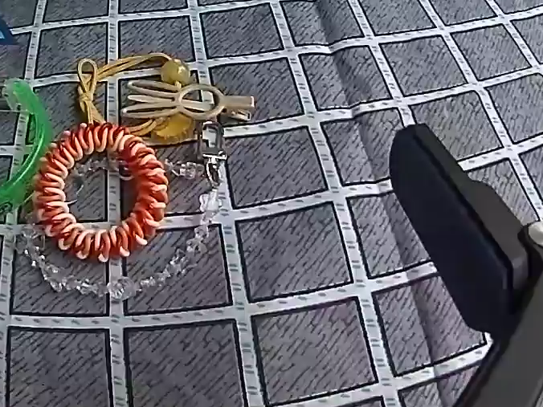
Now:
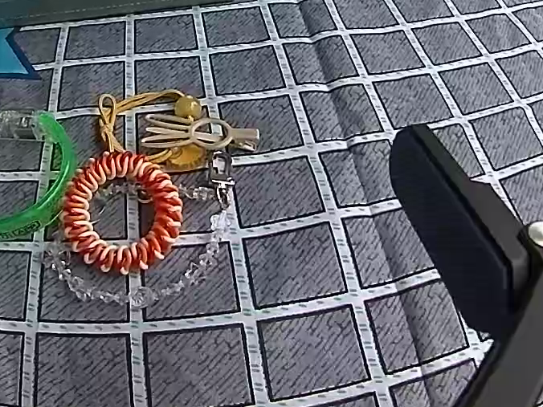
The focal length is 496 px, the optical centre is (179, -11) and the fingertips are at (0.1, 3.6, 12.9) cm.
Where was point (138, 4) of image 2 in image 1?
out of view
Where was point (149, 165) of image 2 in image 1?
[131, 138]
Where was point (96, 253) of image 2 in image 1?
[72, 238]
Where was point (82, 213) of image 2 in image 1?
[56, 193]
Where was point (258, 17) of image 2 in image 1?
out of view
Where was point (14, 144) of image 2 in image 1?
out of view
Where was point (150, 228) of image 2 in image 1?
[132, 209]
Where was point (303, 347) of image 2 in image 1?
[302, 346]
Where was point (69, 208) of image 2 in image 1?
[42, 187]
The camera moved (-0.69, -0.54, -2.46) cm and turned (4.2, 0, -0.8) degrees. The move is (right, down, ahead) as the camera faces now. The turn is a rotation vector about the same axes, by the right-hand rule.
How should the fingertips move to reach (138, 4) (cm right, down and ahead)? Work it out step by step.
Same point in image 1: out of view, so can't triangulate
Estimated depth ≈ 32.0 cm
Right of the camera = (x - centre x) × depth / focal length = (138 - 179) × 32.0 / 496 = -2.6 cm
Down from the camera = (y - centre y) × depth / focal length = (4 - (-11)) × 32.0 / 496 = 1.0 cm
From the fingertips = (right, down, depth) - fingertips = (-2.6, 1.0, 32.0) - (0.1, 3.6, 12.9) = (-2.7, -2.6, 19.1) cm
Between the fingers? no
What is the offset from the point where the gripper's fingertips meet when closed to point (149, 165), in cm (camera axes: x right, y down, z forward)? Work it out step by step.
Same point in image 1: (131, 138)
Lens distortion: small
With the camera's turn undone = (131, 138) rotated by (-4.2, 0, 0.8) degrees = (127, 178)
Disparity in x = 127 - 149 = -22 px
Pixels from centre = 127 - 179 = -52 px
Depth = (focal length × move right - pixels from centre × move ahead) / disparity = (496 × (-0.69) - (-52) × (-2.46)) / (-22) = (-342.24 - 127.92) / (-22) = -470.16 / (-22) = 21.4 cm
Right of the camera ≈ -1.3 cm
Down from the camera ≈ 8.0 cm
From the fingertips = (right, down, depth) - fingertips = (-1.3, 8.0, 21.4) - (0.1, 3.6, 12.9) = (-1.4, 4.4, 8.5) cm
Between the fingers? no
